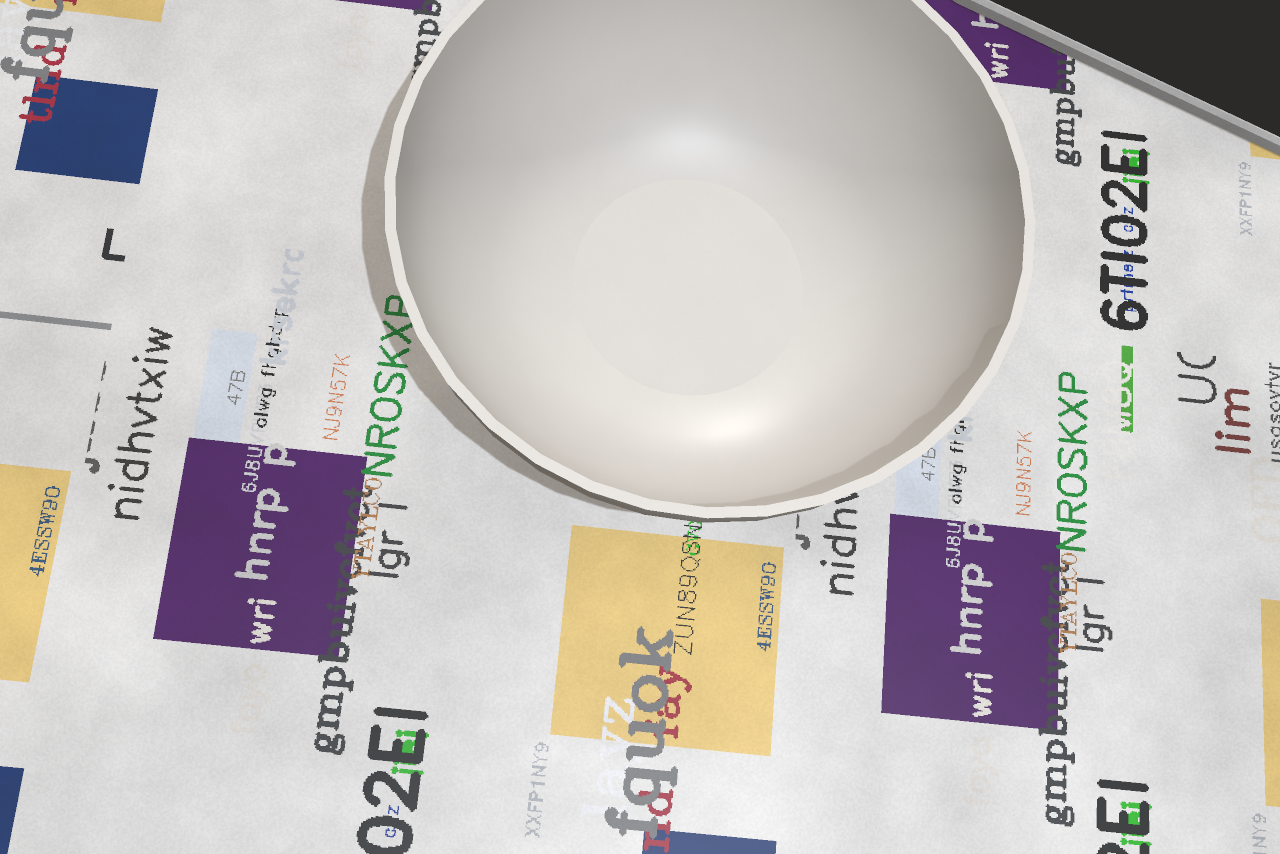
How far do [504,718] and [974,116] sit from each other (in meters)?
0.23

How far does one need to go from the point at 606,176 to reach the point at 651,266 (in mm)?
33

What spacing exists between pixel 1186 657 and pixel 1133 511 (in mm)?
48

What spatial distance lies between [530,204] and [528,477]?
0.09 m

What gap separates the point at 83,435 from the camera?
1.605ft

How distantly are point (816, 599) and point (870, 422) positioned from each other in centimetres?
5.7

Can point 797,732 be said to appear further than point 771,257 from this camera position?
No

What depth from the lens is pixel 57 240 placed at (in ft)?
1.66

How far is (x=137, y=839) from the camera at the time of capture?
458 millimetres

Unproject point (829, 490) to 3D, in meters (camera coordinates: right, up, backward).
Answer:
(0.052, -0.018, -0.447)

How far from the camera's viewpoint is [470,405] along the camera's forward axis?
16.93 inches

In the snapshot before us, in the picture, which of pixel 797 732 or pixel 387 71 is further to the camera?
pixel 387 71

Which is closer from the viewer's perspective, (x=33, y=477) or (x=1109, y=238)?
(x=33, y=477)

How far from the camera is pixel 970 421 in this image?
515mm

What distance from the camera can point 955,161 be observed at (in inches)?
19.38

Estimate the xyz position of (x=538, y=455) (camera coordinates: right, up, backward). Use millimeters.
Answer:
(-27, -8, -428)

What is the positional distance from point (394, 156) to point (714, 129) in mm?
123

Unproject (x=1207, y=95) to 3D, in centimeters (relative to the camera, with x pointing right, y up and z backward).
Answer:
(19.2, 11.2, -54.7)

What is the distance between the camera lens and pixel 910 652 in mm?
492

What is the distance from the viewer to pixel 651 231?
520 millimetres

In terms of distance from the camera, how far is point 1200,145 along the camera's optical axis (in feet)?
1.81
